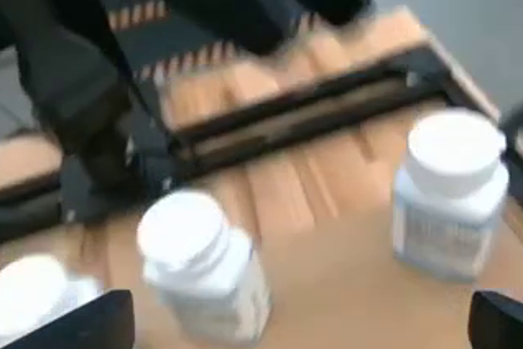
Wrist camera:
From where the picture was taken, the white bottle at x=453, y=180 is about 242 mm away.
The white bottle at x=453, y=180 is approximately 50 mm in width.
